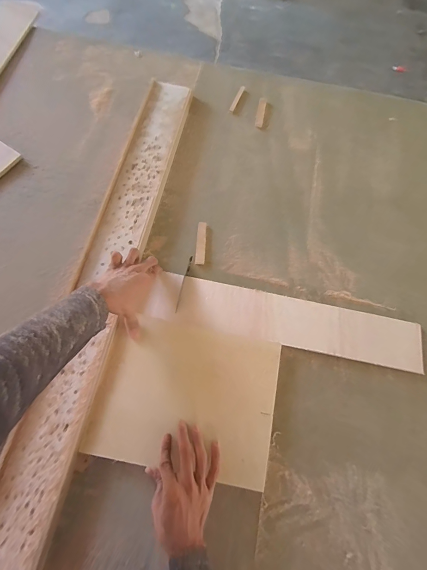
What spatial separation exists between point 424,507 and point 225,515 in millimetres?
337

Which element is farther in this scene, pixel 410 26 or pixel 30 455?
pixel 410 26

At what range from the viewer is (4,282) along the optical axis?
62.2 cm

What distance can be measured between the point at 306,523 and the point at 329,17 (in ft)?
8.512

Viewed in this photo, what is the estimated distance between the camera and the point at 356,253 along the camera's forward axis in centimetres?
67.7

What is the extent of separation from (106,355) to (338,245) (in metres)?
0.534

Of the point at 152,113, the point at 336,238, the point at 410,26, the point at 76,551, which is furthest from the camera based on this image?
the point at 410,26

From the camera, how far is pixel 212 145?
2.516ft

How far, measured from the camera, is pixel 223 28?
190.9 centimetres

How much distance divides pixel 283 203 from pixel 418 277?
333mm

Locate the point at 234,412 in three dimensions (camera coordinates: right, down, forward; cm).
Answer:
(3.8, 22.9, 55.4)

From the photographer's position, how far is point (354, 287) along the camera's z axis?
658mm

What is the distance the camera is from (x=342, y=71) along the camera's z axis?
183.3 cm

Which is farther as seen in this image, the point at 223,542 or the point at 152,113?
the point at 152,113

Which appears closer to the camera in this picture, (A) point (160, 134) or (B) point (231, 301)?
(B) point (231, 301)

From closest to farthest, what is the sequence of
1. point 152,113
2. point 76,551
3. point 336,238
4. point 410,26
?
point 76,551, point 336,238, point 152,113, point 410,26

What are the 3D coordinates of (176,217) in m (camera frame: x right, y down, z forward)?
(-0.084, -0.151, 0.694)

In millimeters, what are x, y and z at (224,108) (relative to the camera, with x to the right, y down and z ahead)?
(30, -461, 807)

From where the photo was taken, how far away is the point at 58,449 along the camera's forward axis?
0.509 m

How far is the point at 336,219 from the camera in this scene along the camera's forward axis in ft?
2.336

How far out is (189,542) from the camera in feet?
1.458

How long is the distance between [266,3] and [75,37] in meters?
1.740

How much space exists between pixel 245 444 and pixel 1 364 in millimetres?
396
